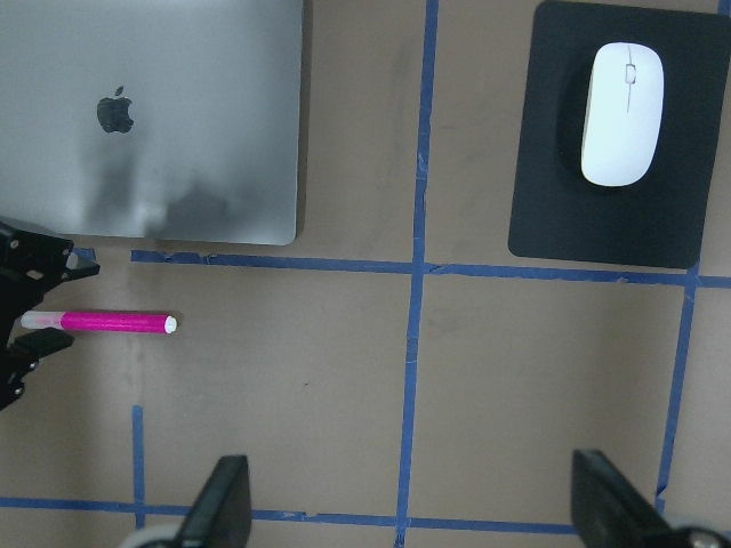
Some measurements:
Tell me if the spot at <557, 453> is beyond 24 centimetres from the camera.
Yes.
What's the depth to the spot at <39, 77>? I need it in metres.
About 0.434 metres from the camera.
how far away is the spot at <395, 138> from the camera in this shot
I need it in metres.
Approximately 0.445 metres.
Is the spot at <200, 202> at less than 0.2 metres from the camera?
No.
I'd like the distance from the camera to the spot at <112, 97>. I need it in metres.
I'd estimate 0.435 metres.
